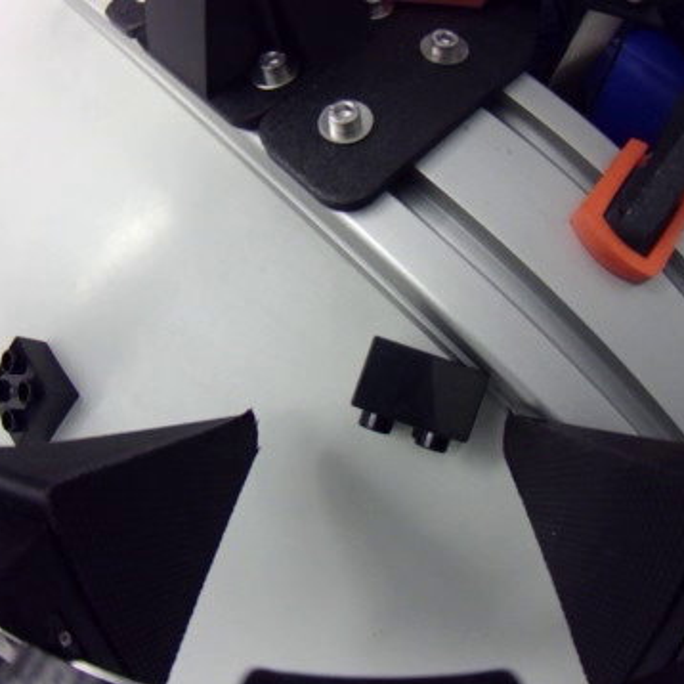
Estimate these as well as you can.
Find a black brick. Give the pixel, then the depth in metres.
(421,398), 0.11 meters

